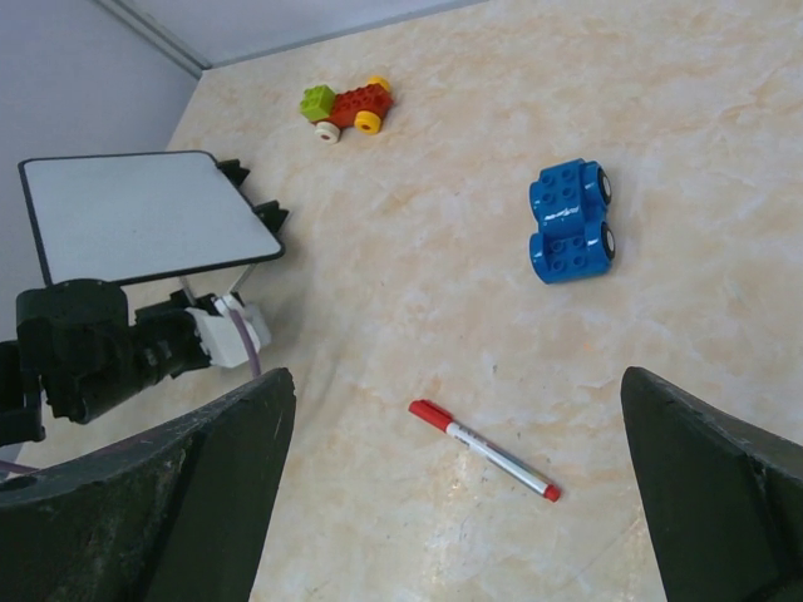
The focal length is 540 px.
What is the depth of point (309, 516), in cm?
46.4
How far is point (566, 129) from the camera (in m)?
0.475
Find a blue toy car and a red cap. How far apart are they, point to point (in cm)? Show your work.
Blue toy car: at (571, 245), depth ≈ 40.5 cm
Red cap: at (427, 410), depth ≈ 42.9 cm
Gap in the image plane ≈ 16.9 cm
Depth gap = 42.9 − 40.5 = 2.4 cm
Total distance = √(gap in the image plane² + depth gap²) = √(16.9² + 2.4²) = 17.1 cm
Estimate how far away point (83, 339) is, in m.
0.404
